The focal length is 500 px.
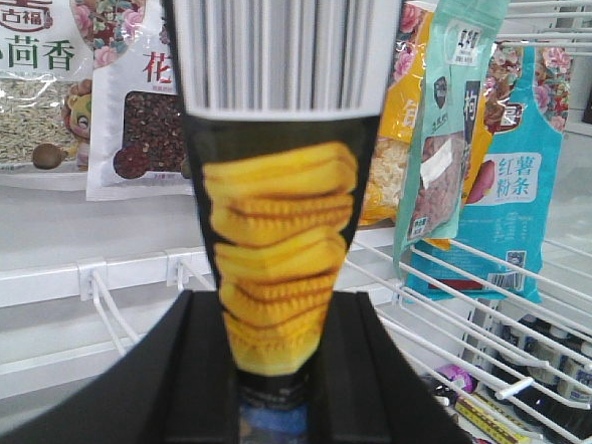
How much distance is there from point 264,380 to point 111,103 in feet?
1.096

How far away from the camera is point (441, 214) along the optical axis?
1.200 ft

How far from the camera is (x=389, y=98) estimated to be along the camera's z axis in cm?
60.7

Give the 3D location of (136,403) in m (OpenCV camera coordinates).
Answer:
(-0.022, 0.025, 0.070)

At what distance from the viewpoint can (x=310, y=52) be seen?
7.1cm

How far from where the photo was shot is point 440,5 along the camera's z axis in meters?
0.281

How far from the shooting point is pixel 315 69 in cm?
7.2

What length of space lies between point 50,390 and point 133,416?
0.513 m

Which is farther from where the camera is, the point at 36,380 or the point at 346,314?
the point at 36,380

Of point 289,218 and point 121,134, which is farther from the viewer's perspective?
point 121,134

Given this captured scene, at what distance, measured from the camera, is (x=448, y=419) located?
77mm

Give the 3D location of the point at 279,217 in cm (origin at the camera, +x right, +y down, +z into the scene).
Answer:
(-0.3, -0.1, 7.8)

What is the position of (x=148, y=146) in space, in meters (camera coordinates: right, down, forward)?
(-0.120, -0.061, 0.396)

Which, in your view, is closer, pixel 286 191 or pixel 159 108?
pixel 286 191

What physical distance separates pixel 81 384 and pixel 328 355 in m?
0.498

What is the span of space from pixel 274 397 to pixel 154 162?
0.338m

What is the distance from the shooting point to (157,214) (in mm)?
527

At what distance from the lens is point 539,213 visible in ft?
2.409

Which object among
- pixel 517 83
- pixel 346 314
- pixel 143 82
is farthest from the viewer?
pixel 517 83

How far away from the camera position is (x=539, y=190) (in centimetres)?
72.2

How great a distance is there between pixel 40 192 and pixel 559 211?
860 mm

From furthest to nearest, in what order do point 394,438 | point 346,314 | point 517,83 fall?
point 517,83 > point 346,314 > point 394,438
